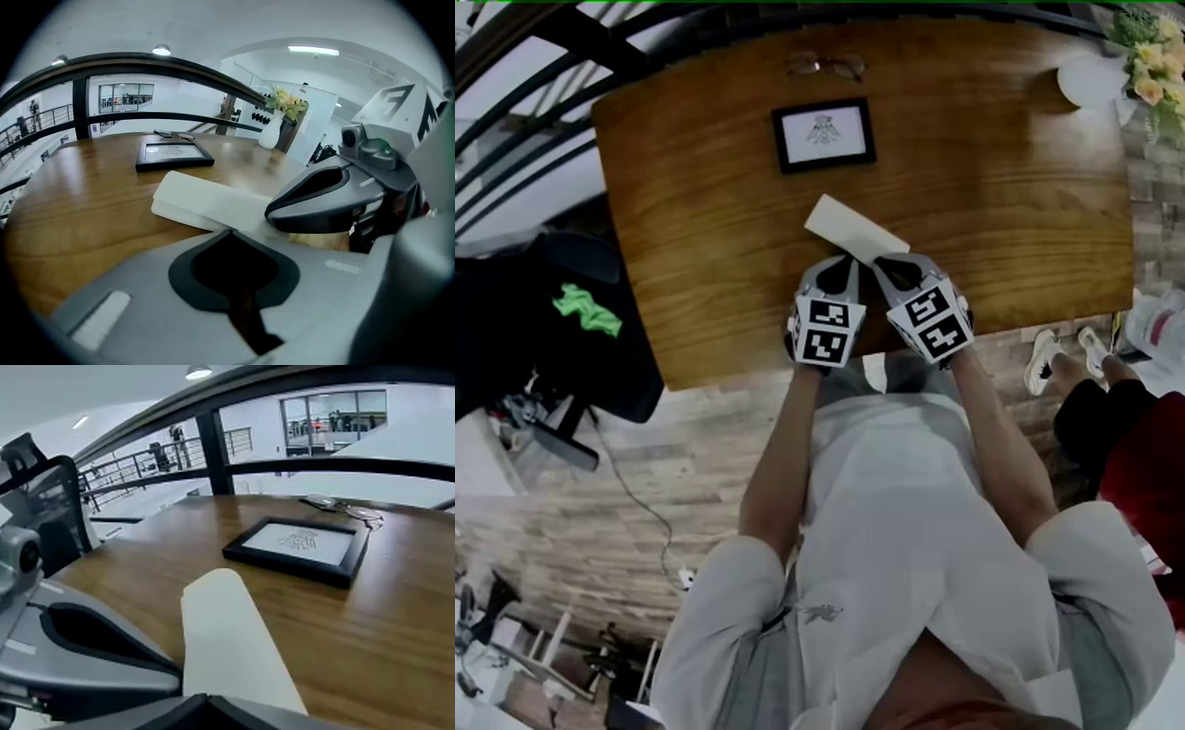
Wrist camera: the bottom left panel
The case at pixel (230, 632) lies at a distance from the surface at (63, 561) of about 914 millimeters.
The surface at (401, 591) lies at a distance from the surface at (335, 517) of about 177 millimeters.
The surface at (129, 612) lies at a distance from the surface at (256, 628) of about 150 millimeters.
